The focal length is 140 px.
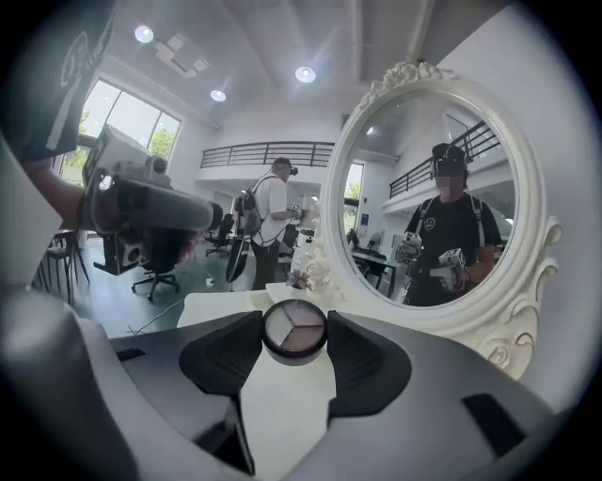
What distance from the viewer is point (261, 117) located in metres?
3.916

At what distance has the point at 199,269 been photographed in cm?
244.3

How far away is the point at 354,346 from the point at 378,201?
533.8 cm

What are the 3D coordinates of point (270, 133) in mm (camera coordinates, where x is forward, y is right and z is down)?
(3903, -918, -3441)

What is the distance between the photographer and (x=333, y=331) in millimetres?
86

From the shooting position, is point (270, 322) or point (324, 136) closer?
point (270, 322)

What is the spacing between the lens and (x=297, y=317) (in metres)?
0.099

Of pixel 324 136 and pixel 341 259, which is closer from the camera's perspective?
pixel 341 259

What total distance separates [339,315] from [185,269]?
3.128 metres

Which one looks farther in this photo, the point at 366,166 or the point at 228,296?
the point at 366,166

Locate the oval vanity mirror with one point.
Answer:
(443, 215)

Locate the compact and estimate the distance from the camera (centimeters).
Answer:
(293, 329), 9.2 centimeters

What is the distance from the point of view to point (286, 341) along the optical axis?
8.4 cm

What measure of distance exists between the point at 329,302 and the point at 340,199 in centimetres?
33.3

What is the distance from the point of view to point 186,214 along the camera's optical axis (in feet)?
0.310

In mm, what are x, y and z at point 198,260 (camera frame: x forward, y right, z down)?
(2834, -2261, 440)

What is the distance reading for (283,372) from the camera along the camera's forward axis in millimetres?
250

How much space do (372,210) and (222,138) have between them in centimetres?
602.0

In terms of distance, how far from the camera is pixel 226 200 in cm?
547.2
